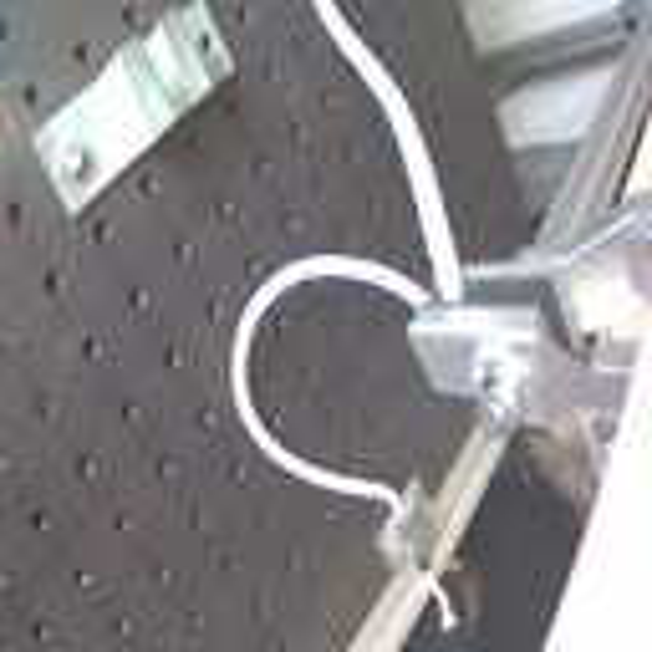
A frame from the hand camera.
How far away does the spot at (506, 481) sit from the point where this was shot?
about 42.0cm
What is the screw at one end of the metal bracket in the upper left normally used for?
Fastening parts together
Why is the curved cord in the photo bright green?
The curved cord is not green; it is white.
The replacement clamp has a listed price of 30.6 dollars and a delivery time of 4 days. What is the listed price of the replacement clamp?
30.6 dollars
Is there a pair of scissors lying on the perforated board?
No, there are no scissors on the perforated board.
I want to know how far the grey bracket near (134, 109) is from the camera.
about 19.3cm
